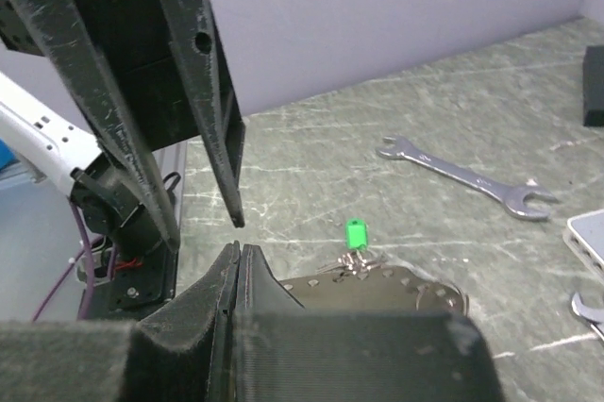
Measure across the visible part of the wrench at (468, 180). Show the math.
Actual size ~ 19.0 cm
Opposite edges: (379, 148), (524, 201)
Size in the image = sqrt((524 - 379)**2 + (201 - 148)**2) = 154 px
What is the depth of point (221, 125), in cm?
17.9
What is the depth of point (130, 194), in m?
0.466
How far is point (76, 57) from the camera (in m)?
0.167
